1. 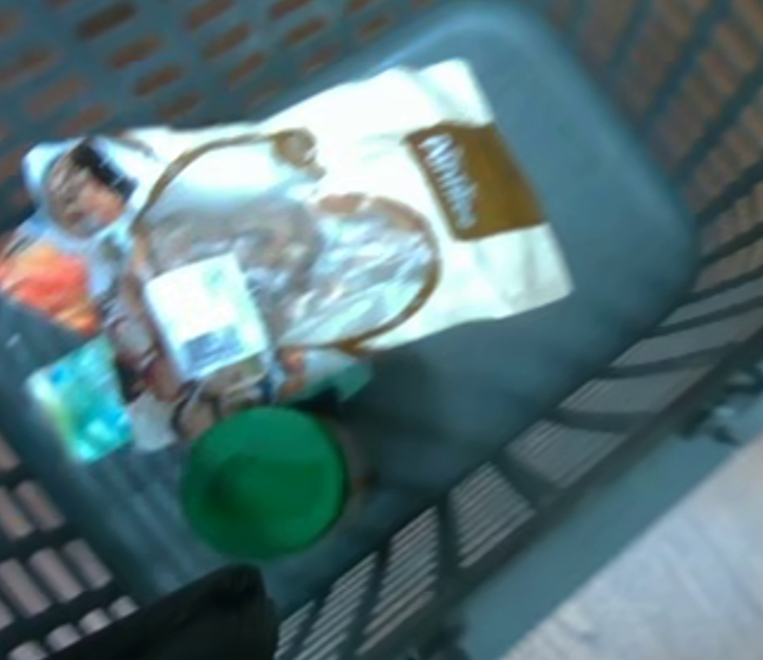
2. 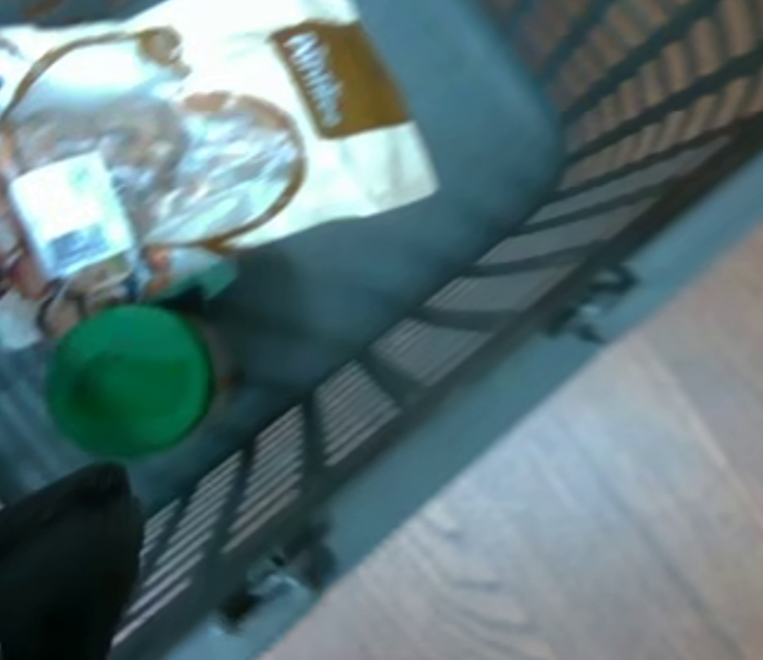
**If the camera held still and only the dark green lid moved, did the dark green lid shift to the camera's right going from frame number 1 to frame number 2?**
no

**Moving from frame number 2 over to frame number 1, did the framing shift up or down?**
up

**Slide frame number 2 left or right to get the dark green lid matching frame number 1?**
right

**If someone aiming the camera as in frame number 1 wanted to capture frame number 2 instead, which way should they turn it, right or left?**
right

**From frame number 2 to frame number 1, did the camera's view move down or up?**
up

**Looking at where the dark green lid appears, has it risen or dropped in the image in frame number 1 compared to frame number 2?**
dropped

